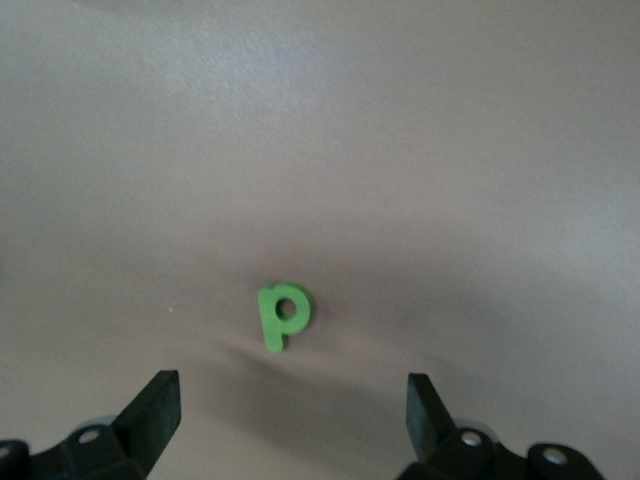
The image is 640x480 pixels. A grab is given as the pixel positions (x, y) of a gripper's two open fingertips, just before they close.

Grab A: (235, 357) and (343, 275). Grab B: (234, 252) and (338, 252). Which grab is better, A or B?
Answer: A

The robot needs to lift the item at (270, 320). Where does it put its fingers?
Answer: [[241, 315], [335, 313]]

